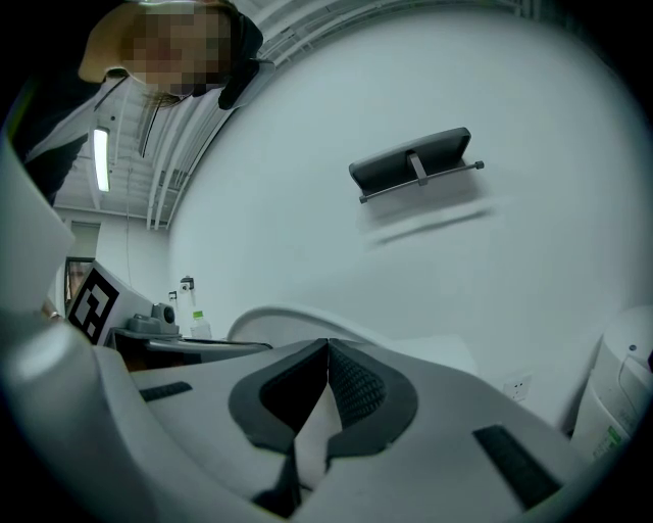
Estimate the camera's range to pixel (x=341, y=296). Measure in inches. 16.5 inches.
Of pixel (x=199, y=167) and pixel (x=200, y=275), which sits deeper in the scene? Pixel (x=199, y=167).
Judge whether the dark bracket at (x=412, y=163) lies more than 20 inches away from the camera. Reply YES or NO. NO.
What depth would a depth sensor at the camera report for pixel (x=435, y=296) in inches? 11.9 inches.
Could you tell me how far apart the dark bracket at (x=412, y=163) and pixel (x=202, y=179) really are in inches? 73.6 inches.
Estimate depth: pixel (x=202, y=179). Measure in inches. 47.7 inches.
